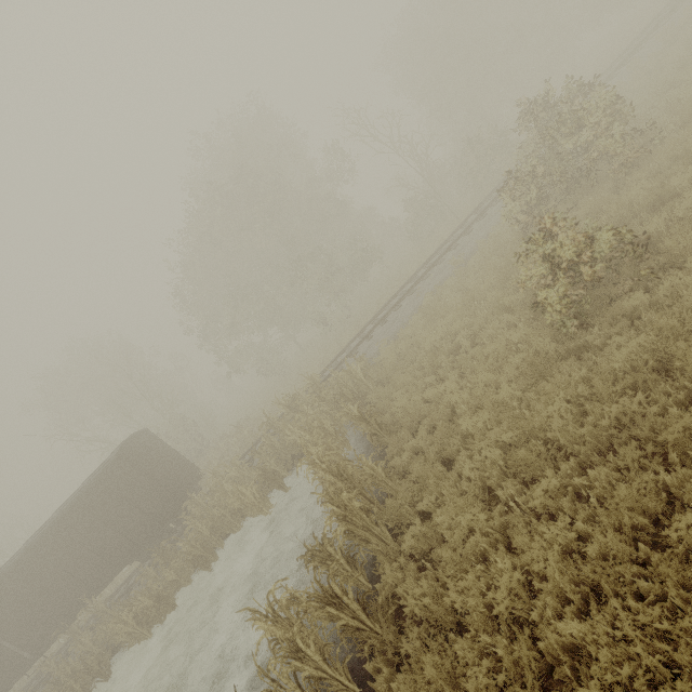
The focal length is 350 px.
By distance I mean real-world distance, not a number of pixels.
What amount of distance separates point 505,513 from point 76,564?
18.6 m

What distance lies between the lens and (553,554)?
464cm

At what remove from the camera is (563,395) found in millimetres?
5785

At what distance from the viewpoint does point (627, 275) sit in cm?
674

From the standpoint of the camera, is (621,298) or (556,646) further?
(621,298)

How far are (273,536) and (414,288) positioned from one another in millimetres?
12397

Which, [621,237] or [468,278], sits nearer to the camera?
[621,237]

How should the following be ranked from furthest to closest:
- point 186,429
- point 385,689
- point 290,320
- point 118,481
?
point 290,320, point 186,429, point 118,481, point 385,689

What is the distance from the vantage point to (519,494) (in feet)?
18.5

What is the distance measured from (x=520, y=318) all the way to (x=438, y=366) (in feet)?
8.70

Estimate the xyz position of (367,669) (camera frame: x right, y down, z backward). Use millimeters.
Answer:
(318, 4881, -5215)

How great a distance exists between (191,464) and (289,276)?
1411 centimetres

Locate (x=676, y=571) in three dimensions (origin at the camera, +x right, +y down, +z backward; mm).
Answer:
(3302, 2254, -3459)

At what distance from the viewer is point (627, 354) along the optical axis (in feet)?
17.9

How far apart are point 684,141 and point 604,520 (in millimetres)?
10461

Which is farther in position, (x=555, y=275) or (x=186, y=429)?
(x=186, y=429)

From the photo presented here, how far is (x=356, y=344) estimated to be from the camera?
17000 millimetres

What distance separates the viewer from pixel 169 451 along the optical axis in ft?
59.5

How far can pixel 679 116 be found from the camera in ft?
32.0

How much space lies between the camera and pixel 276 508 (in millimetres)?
12844

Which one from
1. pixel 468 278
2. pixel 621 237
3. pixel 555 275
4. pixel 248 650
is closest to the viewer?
pixel 621 237

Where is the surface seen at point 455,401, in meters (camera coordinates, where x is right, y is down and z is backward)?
(2.58, 1.31, -8.15)

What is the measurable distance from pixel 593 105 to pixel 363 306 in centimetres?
1593
